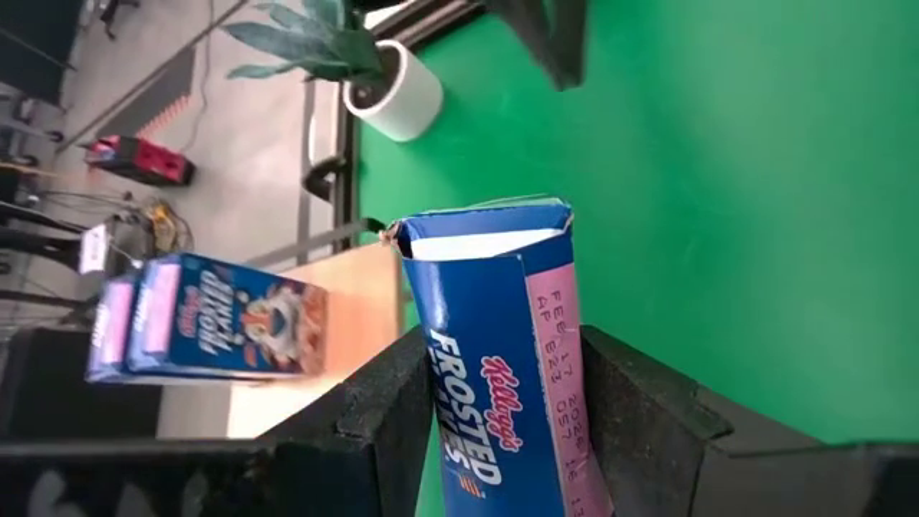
Whats the length of the blue cereal box @ (227, 318)
Report lengths in centimeters. A rough figure will do. Answer: 13 centimetres
How much jaw opening does the blue cereal box @ (227, 318) require (centimeters)? A rough figure will do. Answer: 8 centimetres
